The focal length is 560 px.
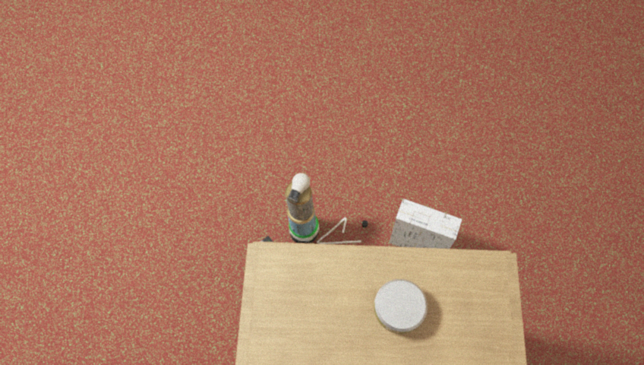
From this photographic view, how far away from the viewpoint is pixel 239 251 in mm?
1626

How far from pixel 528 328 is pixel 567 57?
92.2 centimetres

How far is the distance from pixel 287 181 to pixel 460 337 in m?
0.90

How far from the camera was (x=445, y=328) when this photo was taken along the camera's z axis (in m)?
0.92

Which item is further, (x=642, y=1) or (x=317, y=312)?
(x=642, y=1)

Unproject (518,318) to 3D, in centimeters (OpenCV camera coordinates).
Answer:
(32.4, 22.5, 92.0)

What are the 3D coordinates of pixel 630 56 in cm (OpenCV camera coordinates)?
(102.8, -41.9, 185.7)

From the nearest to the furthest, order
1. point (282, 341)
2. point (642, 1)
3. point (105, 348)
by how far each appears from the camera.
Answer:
point (282, 341)
point (105, 348)
point (642, 1)

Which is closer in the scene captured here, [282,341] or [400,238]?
[282,341]

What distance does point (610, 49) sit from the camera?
1.87m

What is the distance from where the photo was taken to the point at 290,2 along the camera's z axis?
1.98 metres

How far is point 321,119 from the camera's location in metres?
1.79

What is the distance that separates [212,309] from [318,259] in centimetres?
70.0

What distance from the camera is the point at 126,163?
1.75 metres

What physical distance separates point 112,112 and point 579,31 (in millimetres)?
1593

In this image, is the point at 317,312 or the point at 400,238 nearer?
the point at 317,312

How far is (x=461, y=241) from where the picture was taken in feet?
5.32

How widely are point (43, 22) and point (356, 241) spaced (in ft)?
4.46

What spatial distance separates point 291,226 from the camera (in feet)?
5.03

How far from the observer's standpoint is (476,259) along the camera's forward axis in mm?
962

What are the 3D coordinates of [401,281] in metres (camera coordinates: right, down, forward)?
(0.130, 0.162, 0.914)

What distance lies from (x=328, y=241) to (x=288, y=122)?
0.42m

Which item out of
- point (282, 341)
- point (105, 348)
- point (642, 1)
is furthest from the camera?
point (642, 1)
